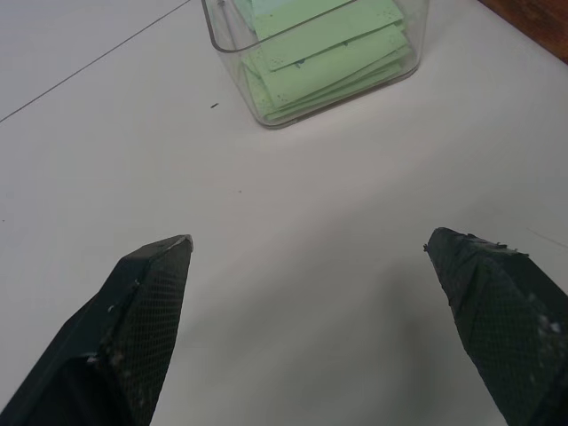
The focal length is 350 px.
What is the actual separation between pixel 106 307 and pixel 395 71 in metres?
0.19

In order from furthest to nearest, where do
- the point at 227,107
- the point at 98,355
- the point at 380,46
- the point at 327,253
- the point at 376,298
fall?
1. the point at 227,107
2. the point at 380,46
3. the point at 327,253
4. the point at 376,298
5. the point at 98,355

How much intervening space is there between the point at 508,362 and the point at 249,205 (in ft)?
0.45

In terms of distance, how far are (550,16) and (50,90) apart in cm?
35.3

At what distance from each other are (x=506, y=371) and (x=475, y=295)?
0.02m

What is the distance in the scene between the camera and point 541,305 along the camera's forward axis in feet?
0.20

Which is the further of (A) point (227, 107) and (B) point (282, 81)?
(A) point (227, 107)

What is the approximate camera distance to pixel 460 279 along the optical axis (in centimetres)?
8.5

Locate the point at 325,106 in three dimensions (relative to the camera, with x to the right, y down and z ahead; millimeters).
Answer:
(24, -64, 202)

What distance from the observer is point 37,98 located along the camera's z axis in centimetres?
28.8

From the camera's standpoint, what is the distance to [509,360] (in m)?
0.07

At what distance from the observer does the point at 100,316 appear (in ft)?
0.20

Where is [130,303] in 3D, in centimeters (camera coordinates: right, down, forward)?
(-2.8, 1.6, 6.3)

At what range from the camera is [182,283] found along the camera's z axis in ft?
0.31

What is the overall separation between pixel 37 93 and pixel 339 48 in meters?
0.26

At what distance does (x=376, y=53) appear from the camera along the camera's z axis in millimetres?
180

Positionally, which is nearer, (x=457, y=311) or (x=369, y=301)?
(x=457, y=311)

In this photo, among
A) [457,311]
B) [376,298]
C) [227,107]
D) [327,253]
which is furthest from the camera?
[227,107]

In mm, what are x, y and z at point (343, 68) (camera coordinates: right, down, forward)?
(31, -78, 183)

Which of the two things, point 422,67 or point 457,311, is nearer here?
point 457,311

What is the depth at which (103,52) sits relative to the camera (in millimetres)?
290

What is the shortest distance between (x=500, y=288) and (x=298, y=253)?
0.10 metres

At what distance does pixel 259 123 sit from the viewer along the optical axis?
211 mm
